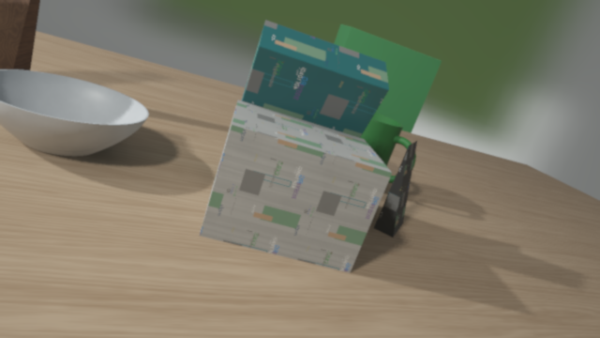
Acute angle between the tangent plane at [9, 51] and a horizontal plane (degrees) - 77°
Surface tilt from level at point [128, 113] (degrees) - 57°
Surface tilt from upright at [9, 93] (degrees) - 39°
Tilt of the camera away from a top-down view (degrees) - 73°
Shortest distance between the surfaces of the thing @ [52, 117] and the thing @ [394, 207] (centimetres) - 24.2 centimeters
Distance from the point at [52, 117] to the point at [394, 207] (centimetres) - 31.1 centimeters
